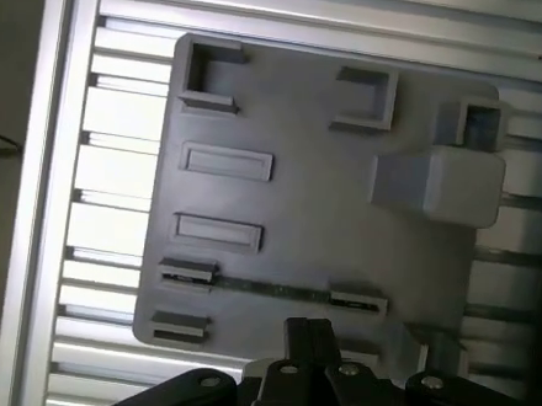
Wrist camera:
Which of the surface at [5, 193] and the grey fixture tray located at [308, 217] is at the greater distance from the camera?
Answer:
The surface at [5, 193].
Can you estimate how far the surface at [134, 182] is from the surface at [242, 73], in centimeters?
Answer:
10.3 cm.
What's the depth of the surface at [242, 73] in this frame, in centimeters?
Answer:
31.7 cm.
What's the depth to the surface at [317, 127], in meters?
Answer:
0.317 m.
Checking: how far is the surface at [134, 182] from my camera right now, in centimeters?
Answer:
32.8 cm.
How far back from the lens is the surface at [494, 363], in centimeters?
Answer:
33.8 cm.
